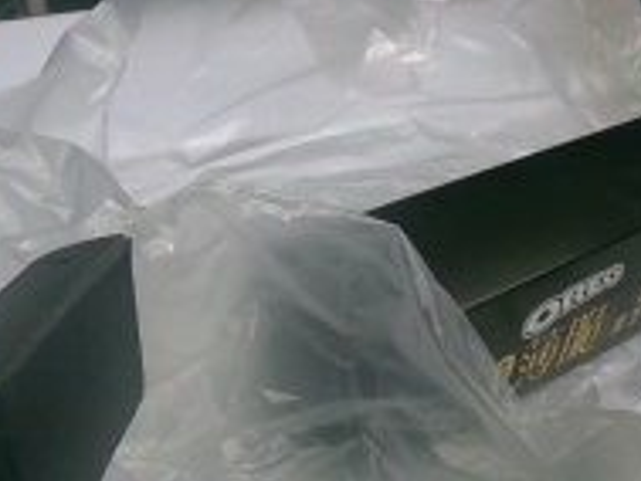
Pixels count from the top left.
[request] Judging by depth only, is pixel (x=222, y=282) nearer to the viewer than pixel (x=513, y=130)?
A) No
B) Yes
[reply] B) Yes
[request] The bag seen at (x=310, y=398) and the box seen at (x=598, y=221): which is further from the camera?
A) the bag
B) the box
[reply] B) the box
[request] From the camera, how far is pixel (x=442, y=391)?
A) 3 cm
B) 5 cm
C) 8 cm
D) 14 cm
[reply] D) 14 cm
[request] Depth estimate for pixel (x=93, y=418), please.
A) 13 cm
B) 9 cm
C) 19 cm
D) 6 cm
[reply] B) 9 cm
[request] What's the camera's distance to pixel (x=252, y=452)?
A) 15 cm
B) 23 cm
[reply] A) 15 cm
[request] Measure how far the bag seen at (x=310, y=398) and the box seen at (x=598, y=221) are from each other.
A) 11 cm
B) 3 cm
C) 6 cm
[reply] A) 11 cm
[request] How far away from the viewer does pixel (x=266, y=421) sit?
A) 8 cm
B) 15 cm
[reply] B) 15 cm
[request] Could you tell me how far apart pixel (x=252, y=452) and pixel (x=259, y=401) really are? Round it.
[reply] 1 cm
